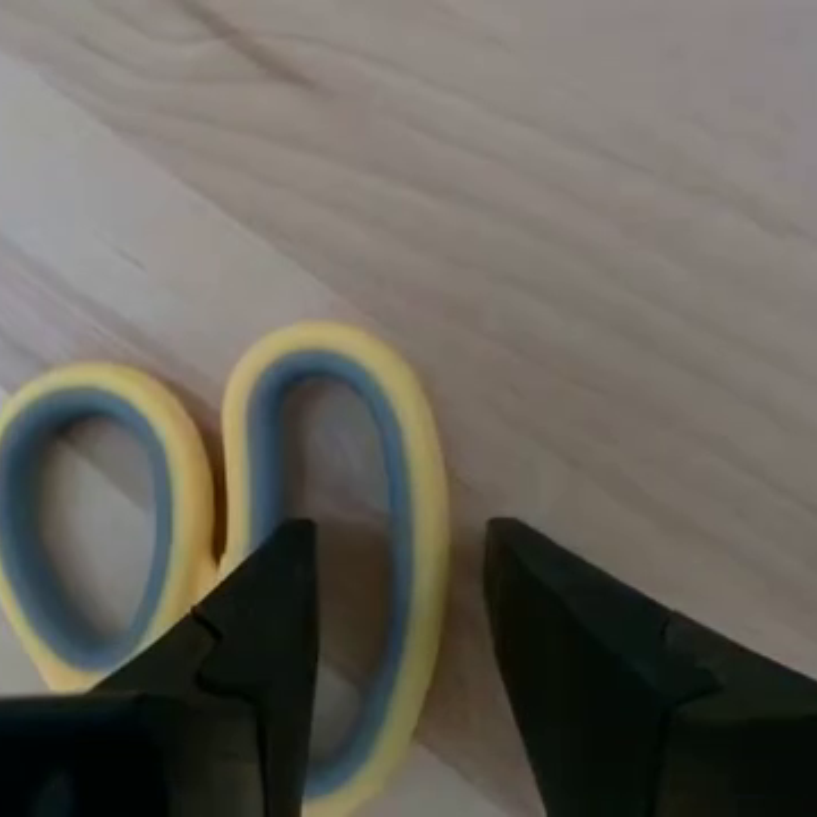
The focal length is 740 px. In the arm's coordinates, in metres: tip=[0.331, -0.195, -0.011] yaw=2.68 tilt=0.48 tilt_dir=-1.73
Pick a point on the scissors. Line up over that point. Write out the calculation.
Scissors: at (241, 482)
Going straight down, the gripper lands at: (403, 543)
Offset right in the picture ≈ -0.022 m
Offset up in the picture ≈ 0.009 m
Picture right, in the arm's axes = (cos(yaw), sin(yaw)) = (cos(2.68), sin(2.68)) = (-0.895, 0.445)
Picture up, in the arm's axes = (-sin(yaw), cos(yaw)) = (-0.445, -0.895)
Move = offset right * picture right + offset up * picture up = -0.022 * (-0.895, 0.445) + 0.009 * (-0.445, -0.895) = (0.016, -0.018) m
Target = tip + move = (0.331, -0.195) + (0.016, -0.018) = (0.347, -0.213) m
Length of the move = sqrt(0.016^2 + (-0.018)^2) = 0.024 m
Lined up before the move (within 0.02 m)? 0.024 >= 0.02, so no
